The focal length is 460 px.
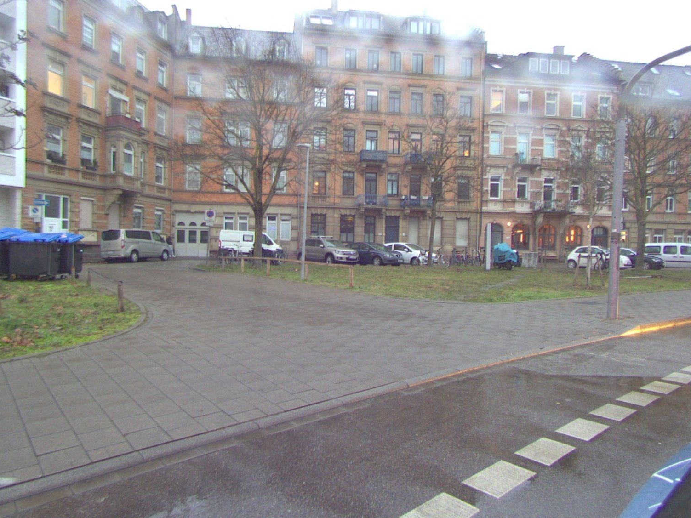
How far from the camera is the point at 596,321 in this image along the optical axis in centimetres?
1004

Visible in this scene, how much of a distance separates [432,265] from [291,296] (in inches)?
555

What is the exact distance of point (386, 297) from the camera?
11.6 meters

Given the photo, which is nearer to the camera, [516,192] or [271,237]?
[271,237]

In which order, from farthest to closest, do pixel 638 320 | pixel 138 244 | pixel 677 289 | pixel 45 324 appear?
1. pixel 138 244
2. pixel 677 289
3. pixel 638 320
4. pixel 45 324

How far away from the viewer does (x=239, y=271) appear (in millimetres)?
19209

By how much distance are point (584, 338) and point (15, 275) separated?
48.8 feet

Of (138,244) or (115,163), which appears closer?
(138,244)

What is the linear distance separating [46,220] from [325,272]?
17.2 metres

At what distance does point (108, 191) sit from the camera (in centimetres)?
2854

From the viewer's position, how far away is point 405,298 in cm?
1163

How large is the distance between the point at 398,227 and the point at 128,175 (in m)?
21.9

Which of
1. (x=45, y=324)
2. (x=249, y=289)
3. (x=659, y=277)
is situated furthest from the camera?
(x=659, y=277)

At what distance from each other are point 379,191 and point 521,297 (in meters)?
26.6

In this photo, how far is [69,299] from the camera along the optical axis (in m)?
9.73

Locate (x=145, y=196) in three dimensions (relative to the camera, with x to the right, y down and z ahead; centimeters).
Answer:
(-1485, -442, 3257)

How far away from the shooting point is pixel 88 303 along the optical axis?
29.2 ft

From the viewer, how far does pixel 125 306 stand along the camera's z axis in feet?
29.6

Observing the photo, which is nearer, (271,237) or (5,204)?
(5,204)

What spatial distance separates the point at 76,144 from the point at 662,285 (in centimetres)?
3051

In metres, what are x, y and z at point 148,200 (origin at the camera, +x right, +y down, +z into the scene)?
(-14.73, -4.22, 32.86)

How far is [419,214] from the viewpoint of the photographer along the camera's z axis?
3997 cm

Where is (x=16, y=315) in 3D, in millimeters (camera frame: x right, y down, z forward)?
(-5308, 880, 6921)
